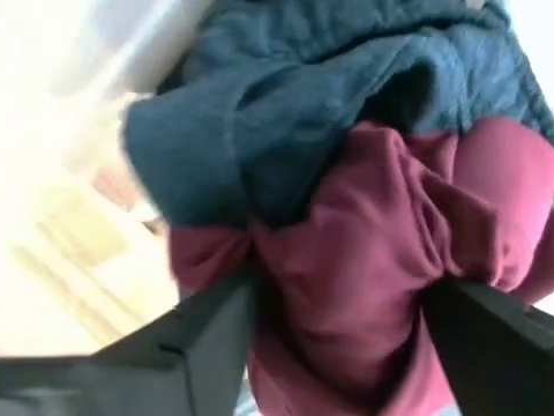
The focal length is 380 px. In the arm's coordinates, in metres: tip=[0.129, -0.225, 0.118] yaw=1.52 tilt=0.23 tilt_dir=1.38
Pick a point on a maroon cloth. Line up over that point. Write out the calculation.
Maroon cloth: at (394, 232)
Going straight down, the gripper lands at: (343, 274)
Offset right in the image ≈ 0.006 m
Offset up in the image ≈ 0.020 m
Image right, in the arm's axes = (cos(yaw), sin(yaw)) = (cos(1.52), sin(1.52)) = (0.051, 0.999)
Image up, in the arm's axes = (-sin(yaw), cos(yaw)) = (-0.999, 0.051)
Move = offset right * image right + offset up * image up = 0.006 * (0.051, 0.999) + 0.020 * (-0.999, 0.051) = (-0.020, 0.007) m
Goal = tip + move = (0.129, -0.225) + (-0.020, 0.007) = (0.109, -0.218) m
Length of the move = sqrt((-0.020)^2 + 0.007^2) = 0.021 m
Lined up before moving (within 0.02 m)? 0.021 >= 0.02, so no
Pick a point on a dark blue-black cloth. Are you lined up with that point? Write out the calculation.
Dark blue-black cloth: at (279, 105)
Going straight down, the gripper lands at: (343, 274)
Offset right in the image ≈ -0.015 m
Offset up in the image ≈ 0.046 m
Image right, in the arm's axes = (cos(yaw), sin(yaw)) = (cos(1.52), sin(1.52)) = (0.051, 0.999)
Image up, in the arm's axes = (-sin(yaw), cos(yaw)) = (-0.999, 0.051)
Move = offset right * image right + offset up * image up = -0.015 * (0.051, 0.999) + 0.046 * (-0.999, 0.051) = (-0.047, -0.013) m
Goal = tip + move = (0.129, -0.225) + (-0.047, -0.013) = (0.082, -0.238) m
Length of the move = sqrt((-0.047)^2 + (-0.013)^2) = 0.049 m
Lined up (within 0.02 m)? 0.049 >= 0.02, so no
